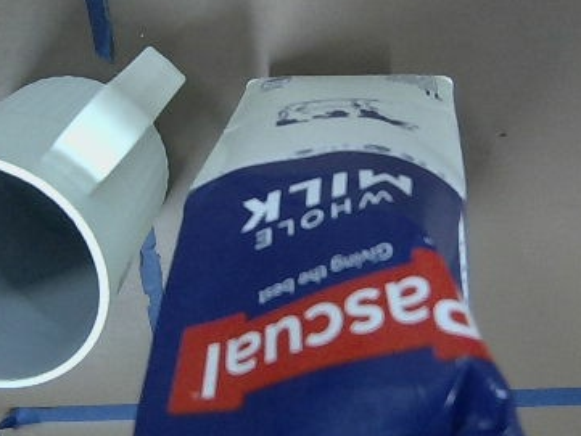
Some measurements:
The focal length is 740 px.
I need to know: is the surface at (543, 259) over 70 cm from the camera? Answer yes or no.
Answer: No
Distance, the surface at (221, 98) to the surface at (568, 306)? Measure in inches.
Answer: 6.8 in
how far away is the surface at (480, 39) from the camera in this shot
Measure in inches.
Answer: 10.9 in
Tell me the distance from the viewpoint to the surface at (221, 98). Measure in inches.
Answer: 11.6 in
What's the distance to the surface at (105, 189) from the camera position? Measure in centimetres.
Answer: 23.0 cm
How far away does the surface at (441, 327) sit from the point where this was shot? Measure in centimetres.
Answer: 12.5 cm
